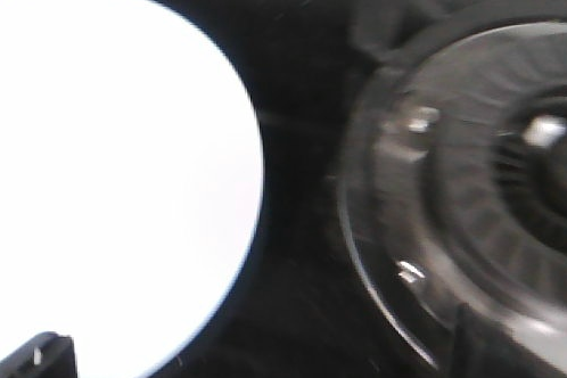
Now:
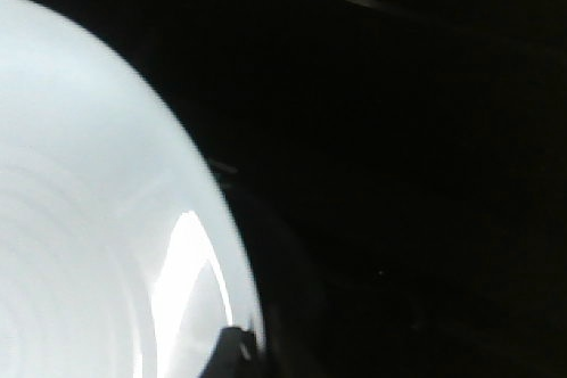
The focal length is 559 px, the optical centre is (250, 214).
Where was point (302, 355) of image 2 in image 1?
on the gripper
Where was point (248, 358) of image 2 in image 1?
on the gripper
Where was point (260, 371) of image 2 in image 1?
on the gripper
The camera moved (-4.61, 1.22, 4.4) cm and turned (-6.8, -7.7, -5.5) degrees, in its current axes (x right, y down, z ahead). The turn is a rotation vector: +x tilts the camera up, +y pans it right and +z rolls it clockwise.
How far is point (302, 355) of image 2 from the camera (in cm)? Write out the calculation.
Same point in image 1: it moves with the camera, so can't triangulate
Estimated depth ≈ 9.7 cm
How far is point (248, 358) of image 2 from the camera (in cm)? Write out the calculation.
Same point in image 1: it moves with the camera, so can't triangulate
Estimated depth ≈ 9.7 cm
